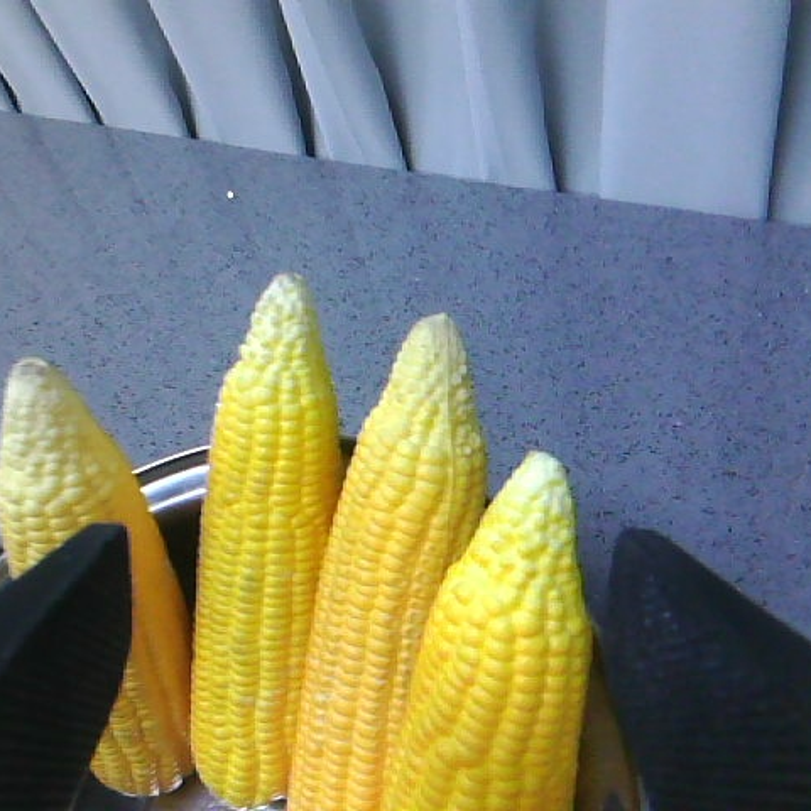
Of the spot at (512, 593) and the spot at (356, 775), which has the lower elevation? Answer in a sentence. The one that's lower is the spot at (356, 775).
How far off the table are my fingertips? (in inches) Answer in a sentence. To bring its tips level with the table, the hand must descend 10.5 in.
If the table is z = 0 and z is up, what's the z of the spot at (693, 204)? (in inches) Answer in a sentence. The spot at (693, 204) is 0.9 in above the table.
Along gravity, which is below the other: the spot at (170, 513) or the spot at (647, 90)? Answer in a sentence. The one that's lower is the spot at (647, 90).
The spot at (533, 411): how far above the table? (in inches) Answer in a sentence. Relative to the table, the height of the spot at (533, 411) is 0.0 in.
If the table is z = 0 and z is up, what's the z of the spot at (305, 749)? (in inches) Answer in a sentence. Relative to the table, the height of the spot at (305, 749) is 4.3 in.
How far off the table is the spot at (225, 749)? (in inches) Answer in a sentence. Measured up from the table, the spot at (225, 749) is at 3.8 in.
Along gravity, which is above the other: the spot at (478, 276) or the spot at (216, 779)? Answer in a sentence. Of the spot at (478, 276) and the spot at (216, 779), the spot at (216, 779) is higher.
